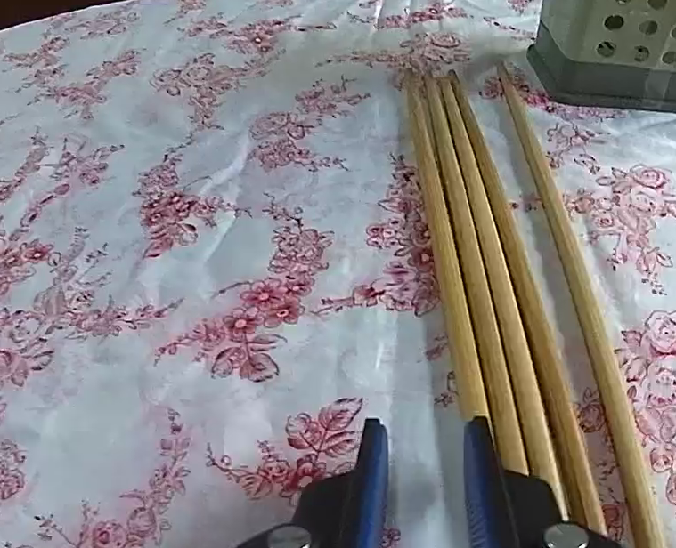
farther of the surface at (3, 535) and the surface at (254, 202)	The surface at (254, 202)
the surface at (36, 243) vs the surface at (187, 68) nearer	The surface at (36, 243)
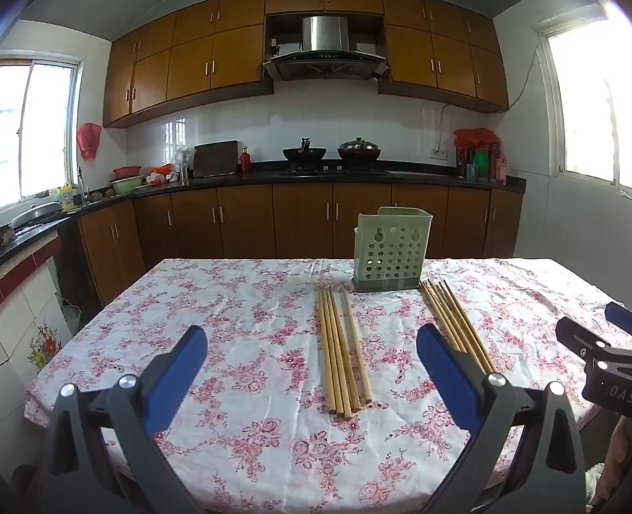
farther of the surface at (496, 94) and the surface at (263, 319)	The surface at (496, 94)
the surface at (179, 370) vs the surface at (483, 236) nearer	The surface at (179, 370)
